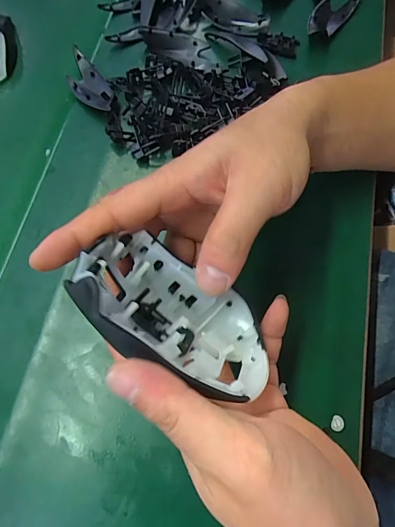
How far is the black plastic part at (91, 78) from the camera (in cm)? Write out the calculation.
Opposite edges: (73, 45), (109, 111)
True size ≈ 7.3 cm
Apparent size = √((109 − 73)² + (111 − 45)²) = 75 px
Focal length ≈ 370 px
Depth = focal length × true size ÷ apparent size = 370 × 7.3 ÷ 75 = 36.0 cm
